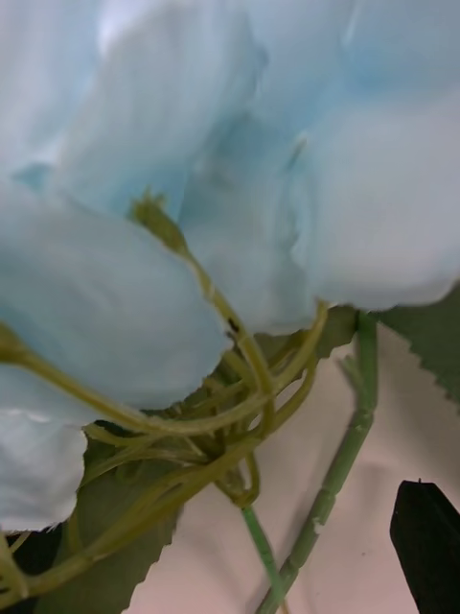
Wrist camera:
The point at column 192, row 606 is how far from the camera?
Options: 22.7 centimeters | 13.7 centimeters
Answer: 13.7 centimeters
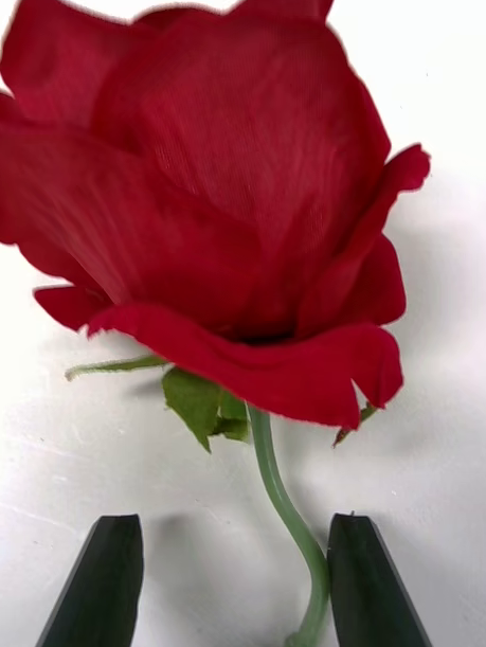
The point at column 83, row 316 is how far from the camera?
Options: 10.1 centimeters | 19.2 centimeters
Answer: 10.1 centimeters
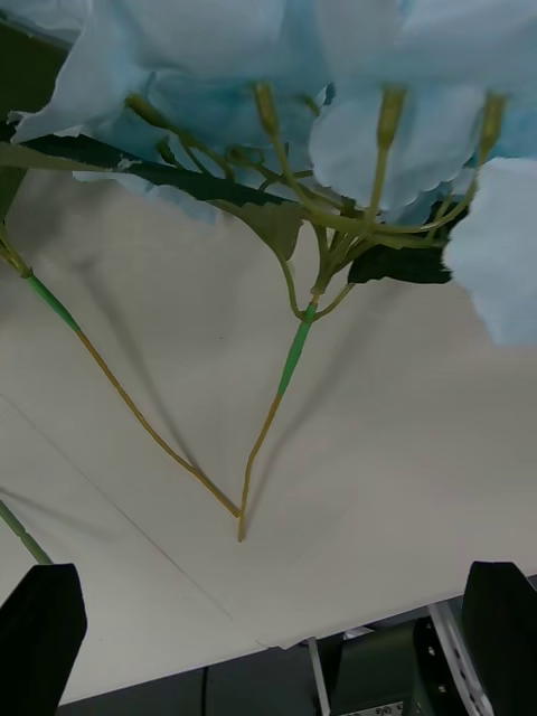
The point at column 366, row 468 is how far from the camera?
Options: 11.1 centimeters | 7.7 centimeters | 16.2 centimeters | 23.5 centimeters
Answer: 23.5 centimeters
